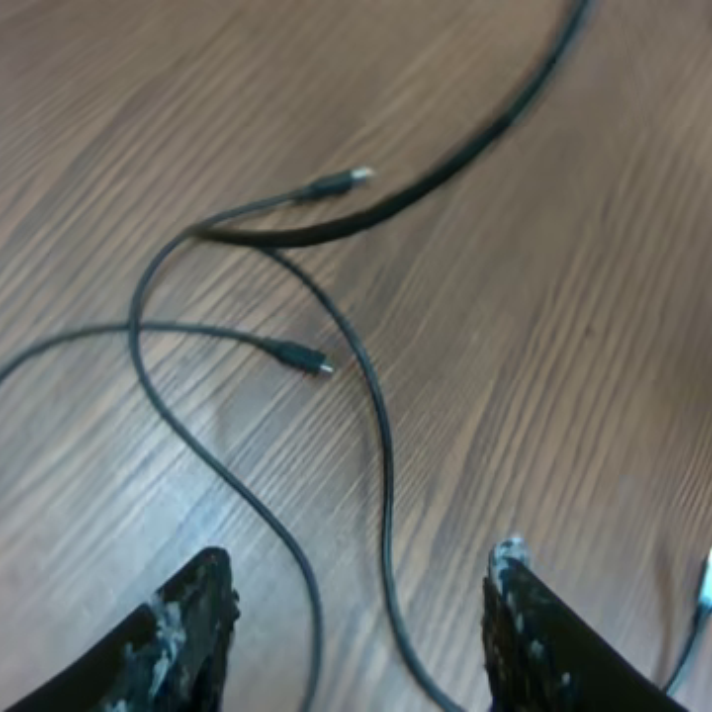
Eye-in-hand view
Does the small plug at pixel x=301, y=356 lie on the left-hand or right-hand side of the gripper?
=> Should be left.
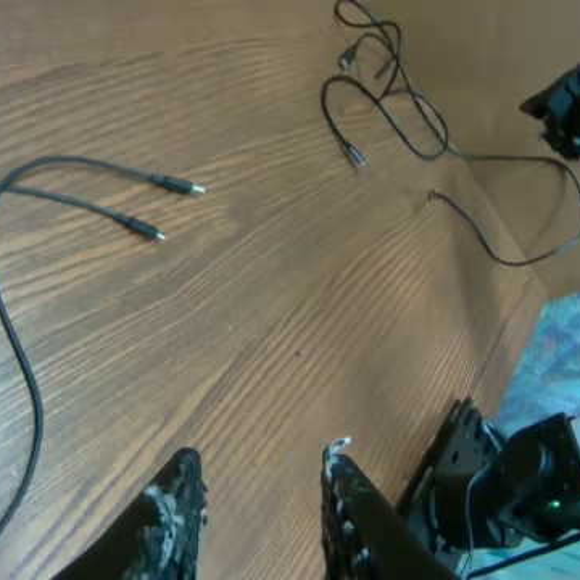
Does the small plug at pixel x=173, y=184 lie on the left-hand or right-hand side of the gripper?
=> Should be left.
